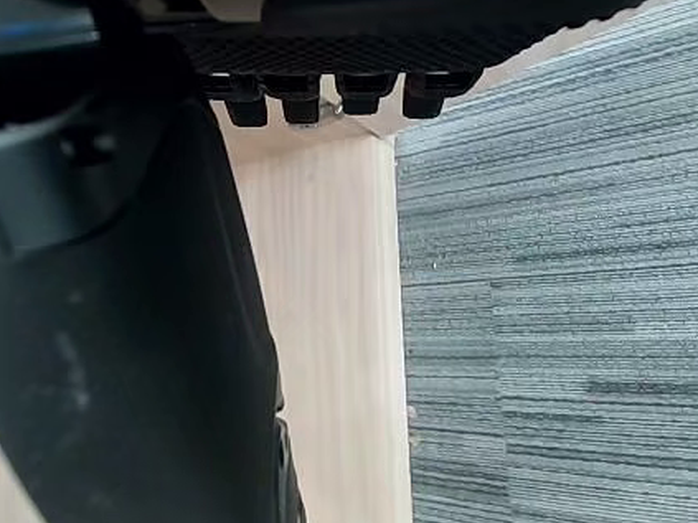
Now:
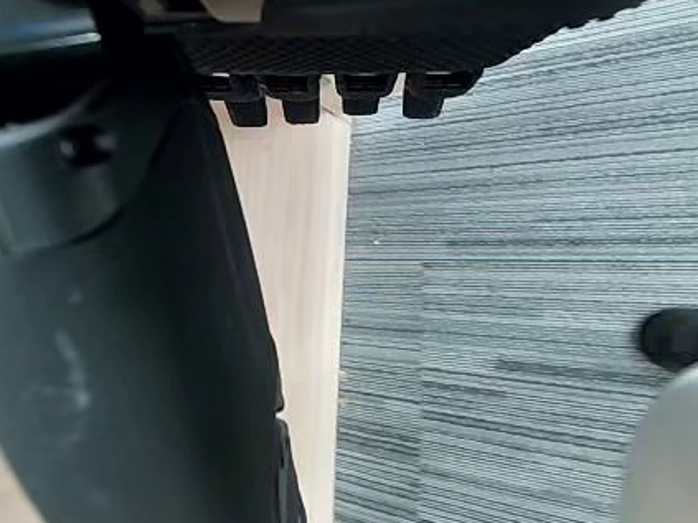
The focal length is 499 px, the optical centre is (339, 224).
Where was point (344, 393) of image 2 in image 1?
[415, 431]
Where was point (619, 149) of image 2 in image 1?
[696, 143]
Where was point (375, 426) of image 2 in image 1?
[454, 465]
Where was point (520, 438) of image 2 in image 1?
[624, 467]
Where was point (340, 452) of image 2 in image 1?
[417, 497]
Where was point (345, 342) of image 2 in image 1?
[411, 375]
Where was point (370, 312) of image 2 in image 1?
[436, 340]
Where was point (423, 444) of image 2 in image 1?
[511, 482]
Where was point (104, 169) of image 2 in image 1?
on the gripper
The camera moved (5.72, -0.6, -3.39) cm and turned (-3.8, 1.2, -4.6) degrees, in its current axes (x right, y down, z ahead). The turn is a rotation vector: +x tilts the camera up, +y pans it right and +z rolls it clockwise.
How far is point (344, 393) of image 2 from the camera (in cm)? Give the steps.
Match in image 1: (415, 431)
Lens distortion: small
Without the rotation = (415, 431) rotated by (3.8, -1.2, 4.6) degrees = (388, 398)
Shift in x = 388 - 344 = 44 px
Pixels from centre = 388 - 339 = 49 px
Depth = (focal length * move right - pixels from centre * move ahead) / shift = (499 * 5.72 - 49 * (-3.39)) / 44 = (2854.28 - (-166.11)) / 44 = 3020.39 / 44 = 68.6 cm
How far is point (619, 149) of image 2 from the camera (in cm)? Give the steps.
Match in image 1: (696, 143)
Lens distortion: small
Without the rotation = (696, 143) rotated by (3.8, -1.2, 4.6) degrees = (691, 139)
Shift in x = 691 - 619 = 72 px
Pixels from centre = 691 - 339 = 352 px
Depth = (focal length * move right - pixels from centre * move ahead) / shift = (499 * 5.72 - 352 * (-3.39)) / 72 = (2854.28 - (-1193.28)) / 72 = 4047.56 / 72 = 56.2 cm
